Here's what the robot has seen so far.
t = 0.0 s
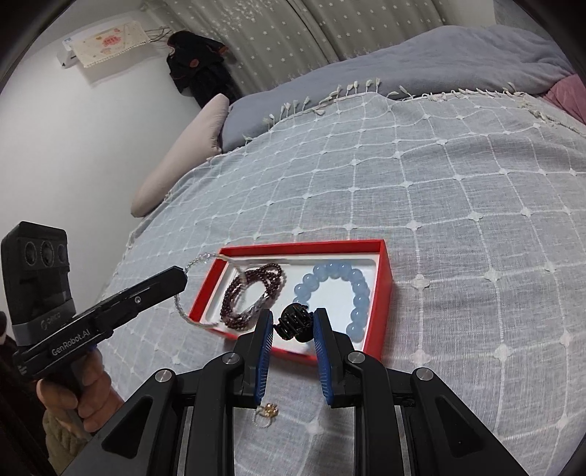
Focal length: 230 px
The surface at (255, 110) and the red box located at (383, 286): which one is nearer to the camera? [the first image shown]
The red box located at (383, 286)

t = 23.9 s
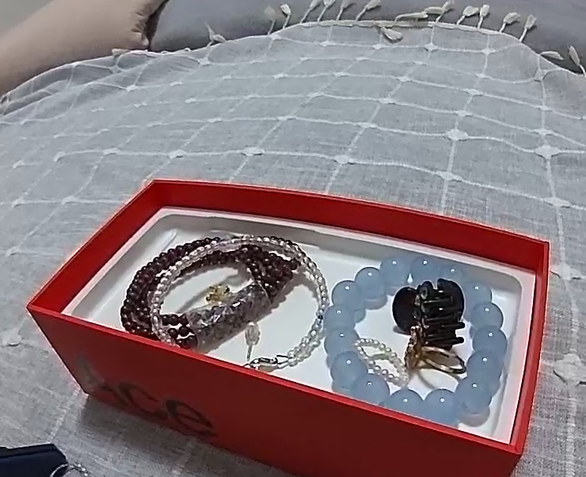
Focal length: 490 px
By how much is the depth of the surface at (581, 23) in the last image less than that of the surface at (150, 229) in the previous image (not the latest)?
5.7 inches

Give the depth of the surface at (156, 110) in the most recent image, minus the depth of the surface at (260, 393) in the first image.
17.9 inches

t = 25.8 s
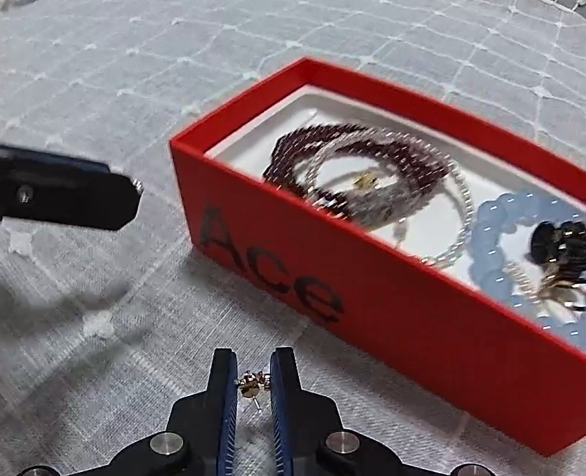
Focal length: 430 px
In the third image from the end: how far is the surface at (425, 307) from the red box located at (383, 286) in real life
Approximately 2.1 inches

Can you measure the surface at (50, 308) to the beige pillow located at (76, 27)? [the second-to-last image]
Approximately 30.5 inches

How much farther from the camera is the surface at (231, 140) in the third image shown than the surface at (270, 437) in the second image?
1.0 inches

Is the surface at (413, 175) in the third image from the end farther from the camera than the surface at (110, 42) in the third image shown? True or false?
False

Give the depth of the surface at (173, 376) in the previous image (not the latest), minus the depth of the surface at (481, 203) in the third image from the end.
-1.2 inches

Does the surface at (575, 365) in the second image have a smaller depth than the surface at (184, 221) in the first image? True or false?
True

